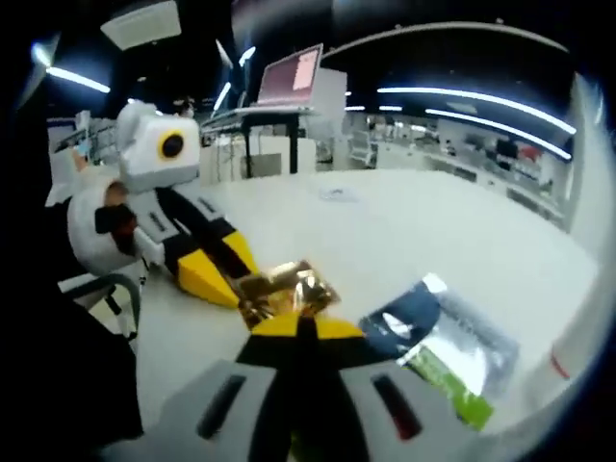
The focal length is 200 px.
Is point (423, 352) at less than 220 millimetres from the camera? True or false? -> True
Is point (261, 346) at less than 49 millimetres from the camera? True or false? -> False
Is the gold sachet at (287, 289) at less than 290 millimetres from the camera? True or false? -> True
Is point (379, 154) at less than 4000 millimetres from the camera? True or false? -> True
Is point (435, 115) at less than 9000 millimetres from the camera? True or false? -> True
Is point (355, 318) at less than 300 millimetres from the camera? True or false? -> True
